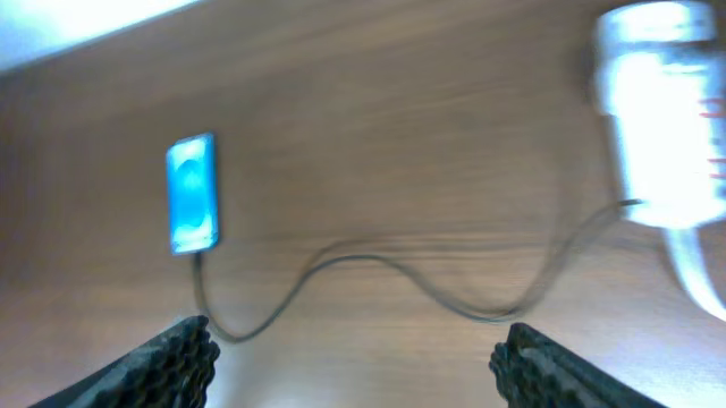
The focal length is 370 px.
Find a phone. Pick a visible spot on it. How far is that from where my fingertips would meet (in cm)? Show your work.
Where the fingertips would meet: pixel (358, 337), depth: about 9.5 cm
Phone: pixel (190, 154), depth: about 53.1 cm
Ahead = object depth - fingertip depth = 53.1 - 9.5 = 43.6 cm
Right of the fingertips: about -24.5 cm
Down from the fingertips: about -10.4 cm
Distance = sqrt(ahead^2 + right^2 + down^2) = sqrt(43.6^2 + (-24.5)^2 + (-10.4)^2) = 51.1 cm
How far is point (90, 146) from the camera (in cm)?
61.8
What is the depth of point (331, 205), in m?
0.46
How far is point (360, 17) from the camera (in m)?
0.48
